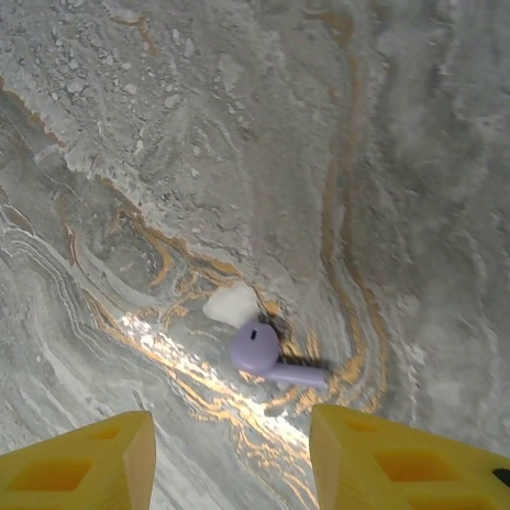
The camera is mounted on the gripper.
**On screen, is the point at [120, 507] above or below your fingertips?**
The point at [120, 507] appears below the fingertips in the photo.

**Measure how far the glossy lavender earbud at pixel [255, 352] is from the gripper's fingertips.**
That's about 4.1 cm.

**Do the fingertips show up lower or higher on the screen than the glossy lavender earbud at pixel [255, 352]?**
In the photo, the fingertips appear lower than the glossy lavender earbud at pixel [255, 352].

